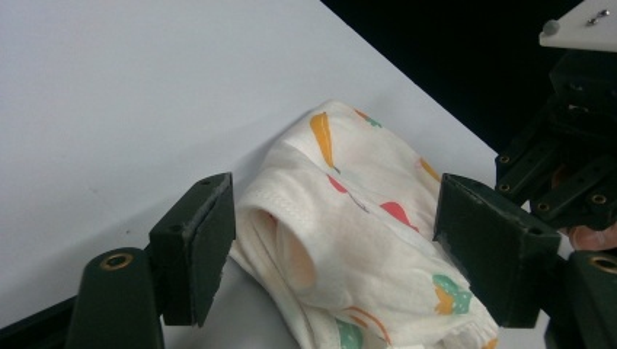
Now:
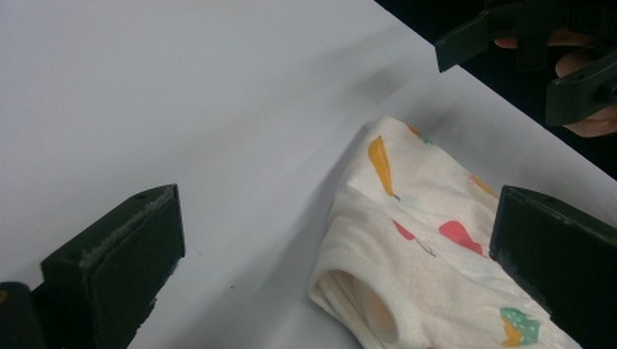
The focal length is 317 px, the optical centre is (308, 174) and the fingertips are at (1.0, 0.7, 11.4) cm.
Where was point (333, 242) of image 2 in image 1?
[259, 184]
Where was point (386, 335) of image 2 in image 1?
[304, 288]
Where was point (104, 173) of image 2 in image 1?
out of view
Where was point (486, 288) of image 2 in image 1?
[419, 251]
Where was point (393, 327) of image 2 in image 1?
[312, 276]
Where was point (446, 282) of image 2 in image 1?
[377, 238]
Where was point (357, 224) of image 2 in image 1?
[285, 170]
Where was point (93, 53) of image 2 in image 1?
out of view
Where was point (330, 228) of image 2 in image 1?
[258, 177]
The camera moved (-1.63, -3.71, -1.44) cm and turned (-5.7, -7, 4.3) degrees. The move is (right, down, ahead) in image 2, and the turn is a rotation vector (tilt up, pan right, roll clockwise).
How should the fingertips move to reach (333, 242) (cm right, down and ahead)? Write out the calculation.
Same point in image 1: (259, 184)
Lens distortion: small
Corrected for the turn = (259, 184) rotated by (5.7, 7, -4.3) degrees = (298, 155)
Parallax in y = 155 - 242 = -87 px
Pixels from centre = 155 - 174 = -19 px
Depth = (focal length × move down - pixels from centre × move ahead) / parallax = (317 × (-3.71) - (-19) × (-1.44)) / (-87) = (-1176.07 - 27.36) / (-87) = -1203.43 / (-87) = 13.8 cm
Right of the camera = (x - centre x) × depth / focal length = (333 - 308) × 13.8 / 317 = 1.1 cm
Down from the camera = (y - centre y) × depth / focal length = (242 - 174) × 13.8 / 317 = 3.0 cm
From the fingertips = (right, down, depth) - fingertips = (1.1, 3.0, 13.8) - (1.0, 0.7, 11.4) = (0.1, 2.3, 2.4) cm
Between the fingers? no
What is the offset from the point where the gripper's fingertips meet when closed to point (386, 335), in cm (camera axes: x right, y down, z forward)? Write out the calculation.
Same point in image 1: (304, 288)
Lens distortion: small
Corrected for the turn = (304, 288) rotated by (5.7, 7, -4.3) degrees = (350, 253)
Parallax in y = 253 - 335 = -82 px
Pixels from centre = 253 - 174 = 79 px
Depth = (focal length × move down - pixels from centre × move ahead) / parallax = (317 × (-3.71) - 79 × (-1.44)) / (-82) = (-1176.07 - (-113.76)) / (-82) = -1062.31 / (-82) = 13.0 cm
Right of the camera = (x - centre x) × depth / focal length = (386 - 308) × 13.0 / 317 = 3.2 cm
Down from the camera = (y - centre y) × depth / focal length = (335 - 174) × 13.0 / 317 = 6.6 cm
From the fingertips = (right, down, depth) - fingertips = (3.2, 6.6, 13.0) - (1.0, 0.7, 11.4) = (2.2, 5.9, 1.6) cm
Between the fingers? no
